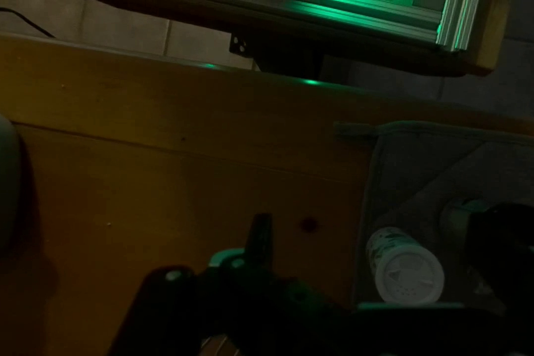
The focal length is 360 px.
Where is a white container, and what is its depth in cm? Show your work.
Position in the image: (407, 272)
Endpoints: (373, 275), (435, 257)
Apparent span = √((435 − 373)² + (275 − 257)²) = 65 px
True span ≈ 4.0 cm
Depth = focal length × true span / apparent span = 360 × 4.0 / 65 = 22.2 cm
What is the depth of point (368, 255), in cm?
29.2
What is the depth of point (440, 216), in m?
0.303
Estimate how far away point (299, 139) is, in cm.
32.2
